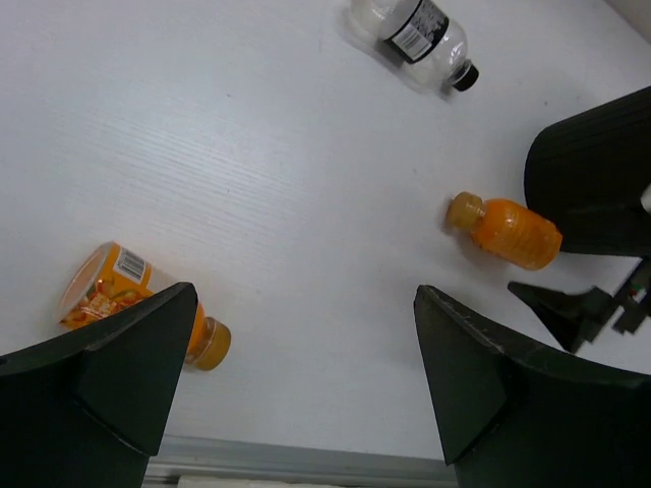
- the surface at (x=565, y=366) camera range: 2.9 inches
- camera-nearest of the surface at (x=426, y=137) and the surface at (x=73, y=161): the surface at (x=73, y=161)
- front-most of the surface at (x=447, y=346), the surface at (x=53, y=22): the surface at (x=447, y=346)
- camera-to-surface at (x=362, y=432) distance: 15.9 inches
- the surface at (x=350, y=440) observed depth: 15.6 inches
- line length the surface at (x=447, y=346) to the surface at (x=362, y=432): 13.0 inches
